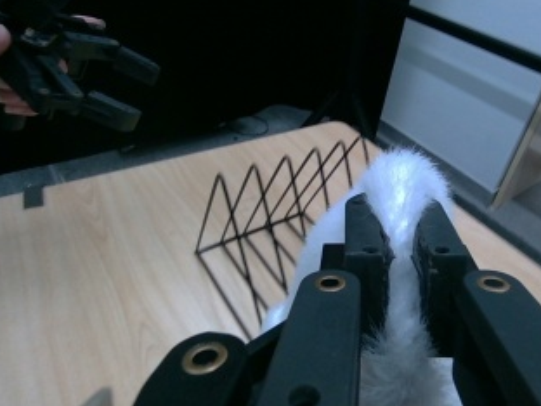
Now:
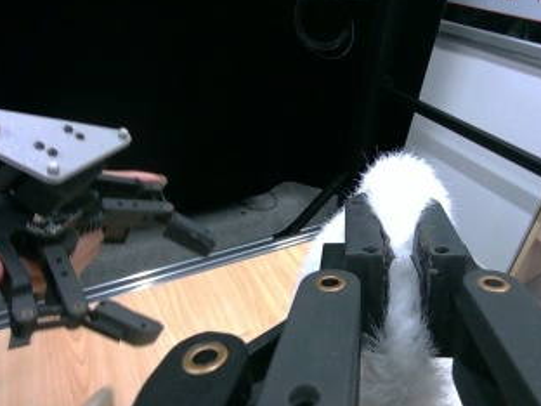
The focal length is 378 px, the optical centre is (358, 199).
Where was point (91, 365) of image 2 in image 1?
[106, 221]
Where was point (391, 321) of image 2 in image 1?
moved
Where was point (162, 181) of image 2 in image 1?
moved
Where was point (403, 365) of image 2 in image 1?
moved
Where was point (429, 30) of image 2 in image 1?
out of view
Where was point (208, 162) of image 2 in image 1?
[195, 82]
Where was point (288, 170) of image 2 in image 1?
[278, 93]
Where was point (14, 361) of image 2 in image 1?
[32, 218]
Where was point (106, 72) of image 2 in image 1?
out of view
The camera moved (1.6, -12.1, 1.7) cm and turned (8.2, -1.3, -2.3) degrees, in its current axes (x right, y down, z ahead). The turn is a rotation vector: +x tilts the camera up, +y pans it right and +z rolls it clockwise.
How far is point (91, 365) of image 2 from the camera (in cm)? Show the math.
In image 1: (106, 221)
Lens distortion: small
Without the rotation = (106, 221) rotated by (-8.2, 1.3, 2.3) degrees = (112, 265)
Disparity in y = 265 − 365 = -100 px
Pixels from centre = 265 − 199 = 66 px
Depth = (focal length × move down − pixels from centre × move ahead) / disparity = (378 × (-12.1) − 66 × 1.7) / (-100) = (-4573.8 − 112.2) / (-100) = -4686 / (-100) = 46.9 cm
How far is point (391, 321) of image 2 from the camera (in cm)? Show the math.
In image 1: it moved, so can't triangulate
Depth by eye ≈ 8.5 cm
